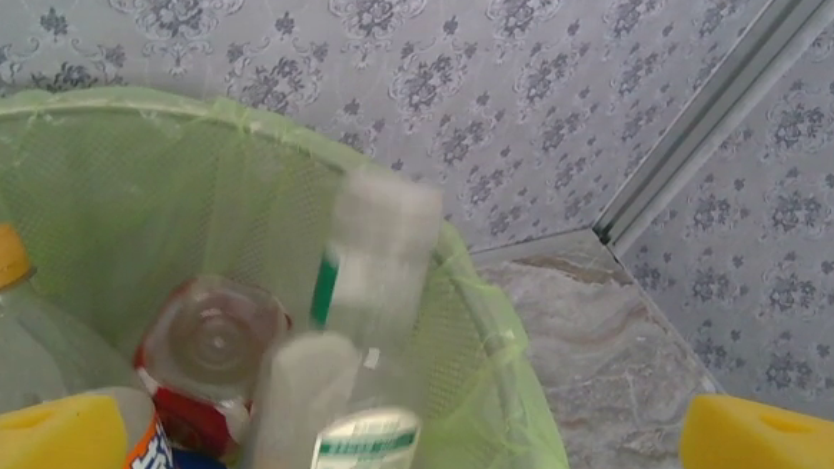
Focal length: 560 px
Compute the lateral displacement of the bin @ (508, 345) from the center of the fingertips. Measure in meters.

right: 0.039 m

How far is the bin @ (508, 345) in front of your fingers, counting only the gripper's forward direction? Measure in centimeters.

9.5 cm

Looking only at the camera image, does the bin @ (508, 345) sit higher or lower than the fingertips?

higher

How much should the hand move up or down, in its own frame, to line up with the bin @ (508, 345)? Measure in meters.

down: 0.058 m

